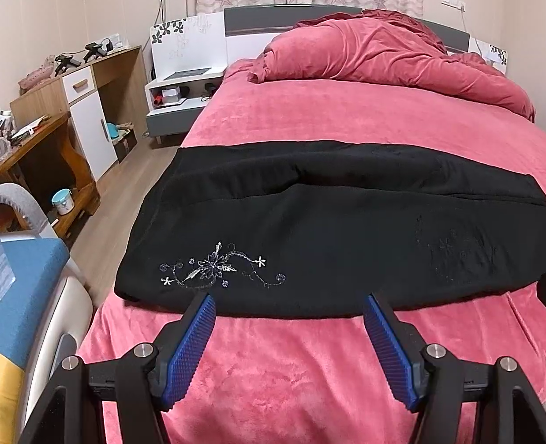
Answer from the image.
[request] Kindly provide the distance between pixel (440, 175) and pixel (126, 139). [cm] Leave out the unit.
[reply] 187
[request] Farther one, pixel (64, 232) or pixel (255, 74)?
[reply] pixel (255, 74)
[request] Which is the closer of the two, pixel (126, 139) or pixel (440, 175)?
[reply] pixel (440, 175)
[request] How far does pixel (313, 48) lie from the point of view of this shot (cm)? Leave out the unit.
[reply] 105
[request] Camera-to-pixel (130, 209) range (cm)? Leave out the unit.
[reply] 120
